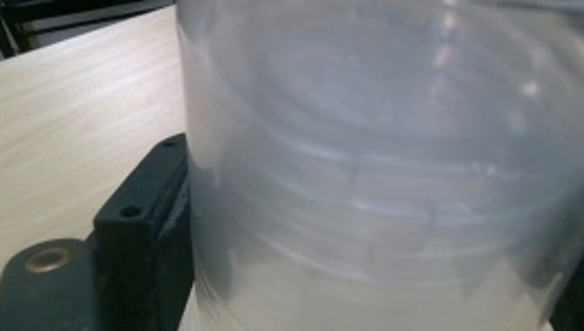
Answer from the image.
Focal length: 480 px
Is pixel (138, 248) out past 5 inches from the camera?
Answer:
no
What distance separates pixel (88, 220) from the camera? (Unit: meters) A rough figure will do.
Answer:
It's 0.26 meters away.
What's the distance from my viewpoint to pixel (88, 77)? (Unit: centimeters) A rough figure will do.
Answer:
Around 35 centimeters.
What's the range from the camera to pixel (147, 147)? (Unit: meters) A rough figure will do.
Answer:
Estimated at 0.30 meters.
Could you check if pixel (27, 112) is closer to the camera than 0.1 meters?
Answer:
no
